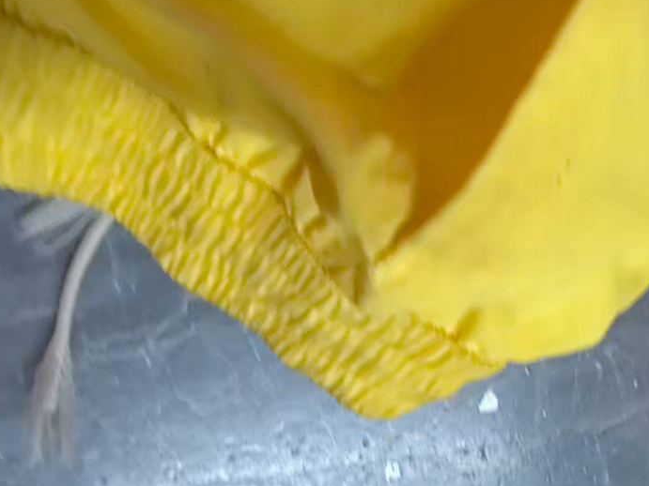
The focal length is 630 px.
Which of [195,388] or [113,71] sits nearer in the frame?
[113,71]

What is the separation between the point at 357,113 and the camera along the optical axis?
149mm

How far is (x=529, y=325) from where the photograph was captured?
18.7cm

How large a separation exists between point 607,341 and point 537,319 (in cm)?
12.0

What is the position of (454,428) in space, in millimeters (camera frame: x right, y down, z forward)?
(54, 71, 272)

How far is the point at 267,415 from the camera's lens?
25.0 centimetres

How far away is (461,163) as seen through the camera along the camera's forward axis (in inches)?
5.49

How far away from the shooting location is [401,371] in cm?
22.1

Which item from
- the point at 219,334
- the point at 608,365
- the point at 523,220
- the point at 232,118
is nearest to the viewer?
the point at 523,220

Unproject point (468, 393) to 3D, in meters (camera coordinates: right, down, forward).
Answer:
(0.060, 0.057, 0.270)

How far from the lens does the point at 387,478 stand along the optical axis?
267 mm

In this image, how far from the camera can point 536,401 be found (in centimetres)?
28.0

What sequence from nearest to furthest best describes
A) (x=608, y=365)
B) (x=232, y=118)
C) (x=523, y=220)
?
(x=523, y=220)
(x=232, y=118)
(x=608, y=365)

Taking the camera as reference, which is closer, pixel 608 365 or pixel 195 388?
pixel 195 388

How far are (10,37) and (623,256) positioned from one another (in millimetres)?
177

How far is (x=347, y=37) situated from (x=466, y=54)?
29 mm

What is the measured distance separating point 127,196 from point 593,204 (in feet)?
0.44

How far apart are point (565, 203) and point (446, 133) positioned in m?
0.03

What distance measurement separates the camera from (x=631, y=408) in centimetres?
29.3

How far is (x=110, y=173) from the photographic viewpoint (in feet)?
0.64

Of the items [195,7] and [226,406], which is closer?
[195,7]

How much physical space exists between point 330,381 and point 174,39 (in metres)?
0.12

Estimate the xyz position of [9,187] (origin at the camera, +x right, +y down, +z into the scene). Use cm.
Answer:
(-9.6, -1.7, 19.3)
